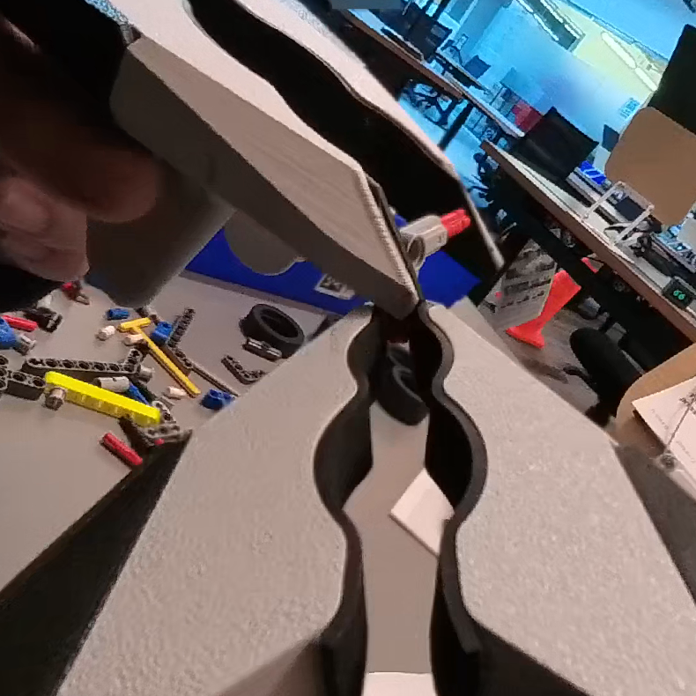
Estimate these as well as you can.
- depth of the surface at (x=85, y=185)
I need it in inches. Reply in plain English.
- The camera is separated from the surface at (x=85, y=185) by 5.8 inches.
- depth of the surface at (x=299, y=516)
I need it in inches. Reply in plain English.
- The camera is separated from the surface at (x=299, y=516) by 3.3 inches.
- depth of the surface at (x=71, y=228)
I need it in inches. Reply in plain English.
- The camera is separated from the surface at (x=71, y=228) by 7.4 inches.
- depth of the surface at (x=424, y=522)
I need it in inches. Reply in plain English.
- The camera is separated from the surface at (x=424, y=522) by 16.9 inches.
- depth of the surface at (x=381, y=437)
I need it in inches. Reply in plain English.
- The camera is separated from the surface at (x=381, y=437) by 19.3 inches.
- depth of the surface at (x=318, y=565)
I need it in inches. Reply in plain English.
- The camera is separated from the surface at (x=318, y=565) by 3.0 inches.
